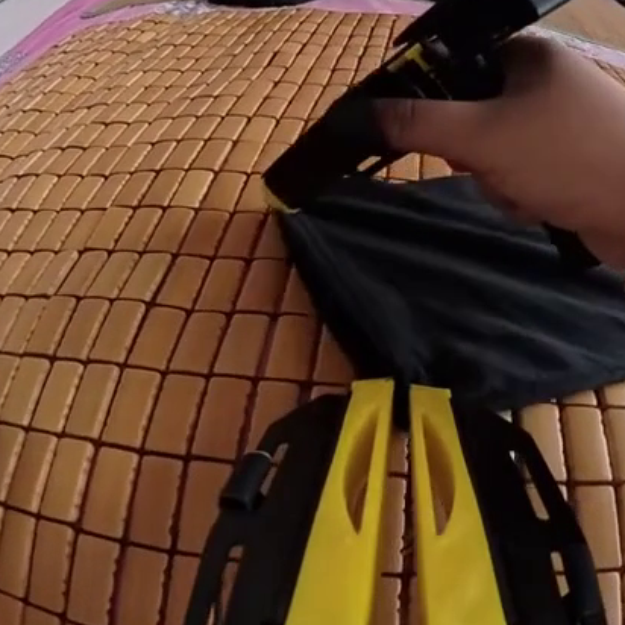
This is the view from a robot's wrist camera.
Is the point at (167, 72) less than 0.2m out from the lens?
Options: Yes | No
No

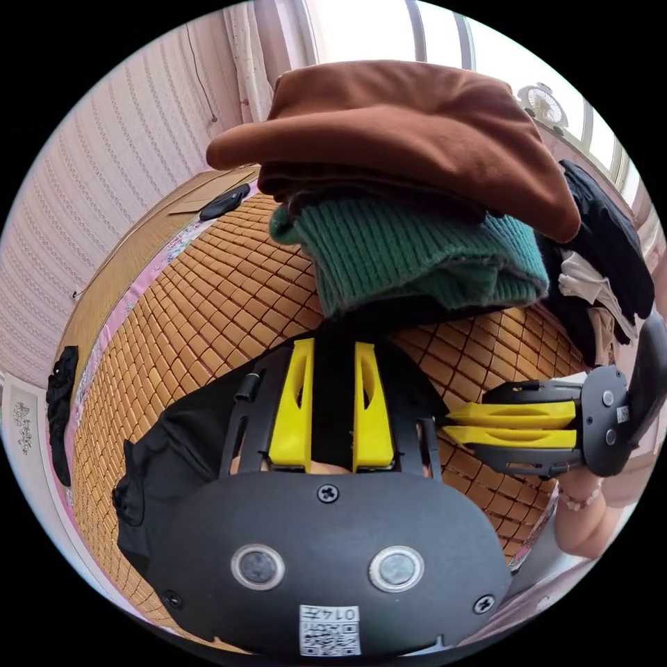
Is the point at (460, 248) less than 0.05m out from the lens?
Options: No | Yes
No

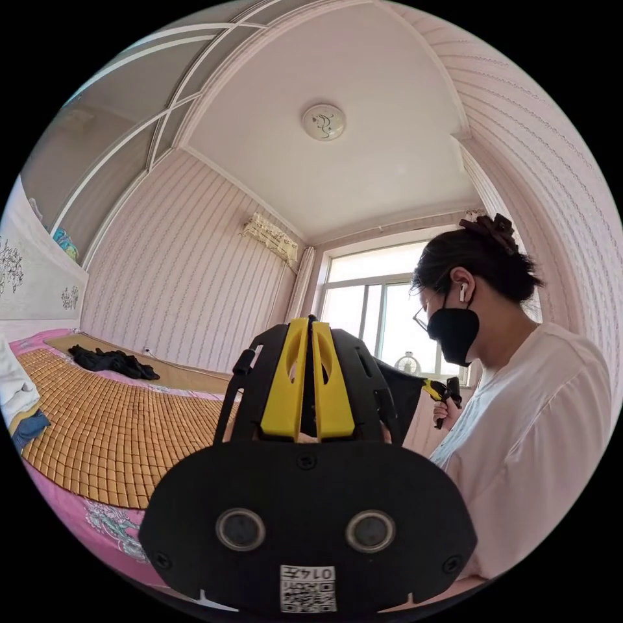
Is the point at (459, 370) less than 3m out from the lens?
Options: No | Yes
Yes

